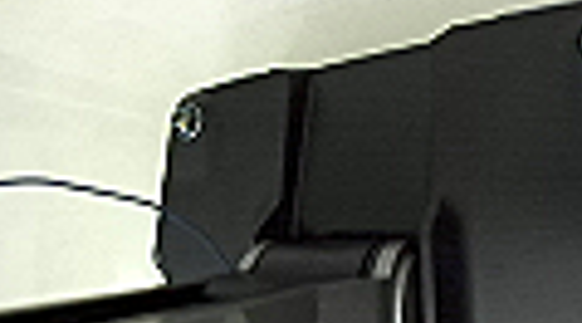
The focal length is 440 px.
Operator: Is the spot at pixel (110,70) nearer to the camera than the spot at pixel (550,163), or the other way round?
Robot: The spot at pixel (550,163)
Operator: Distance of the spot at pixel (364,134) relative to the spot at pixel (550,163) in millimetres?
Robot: 221 mm
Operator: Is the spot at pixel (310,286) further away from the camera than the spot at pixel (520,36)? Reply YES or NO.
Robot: NO
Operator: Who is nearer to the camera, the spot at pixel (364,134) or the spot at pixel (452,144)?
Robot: The spot at pixel (452,144)
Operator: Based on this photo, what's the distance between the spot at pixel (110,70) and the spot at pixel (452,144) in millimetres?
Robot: 1066 mm
